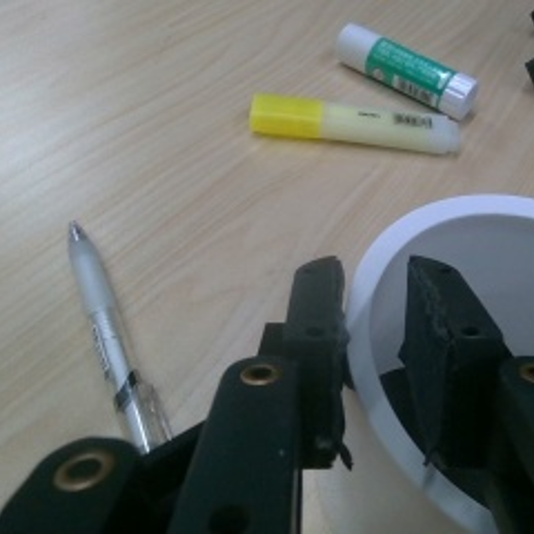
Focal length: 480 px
point-to-point distance the pen located at <134, 394>–the glue stick located at <443, 87> (centimetres) = 24.5
longest side of the glue stick located at <443, 87> (centimetres) = 9.9
viewer distance to the yellow marker (centimetres) = 27.0
